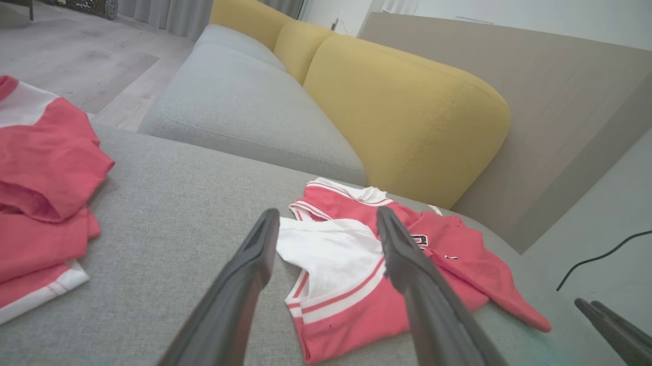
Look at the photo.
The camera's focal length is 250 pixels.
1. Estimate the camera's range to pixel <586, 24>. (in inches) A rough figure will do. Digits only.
32
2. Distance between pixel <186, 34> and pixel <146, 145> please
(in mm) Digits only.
3447
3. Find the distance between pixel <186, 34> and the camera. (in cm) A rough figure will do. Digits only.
286
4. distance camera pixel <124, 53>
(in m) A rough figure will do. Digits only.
1.62
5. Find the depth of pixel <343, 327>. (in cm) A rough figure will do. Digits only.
20
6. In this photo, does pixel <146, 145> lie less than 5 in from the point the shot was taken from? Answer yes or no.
No
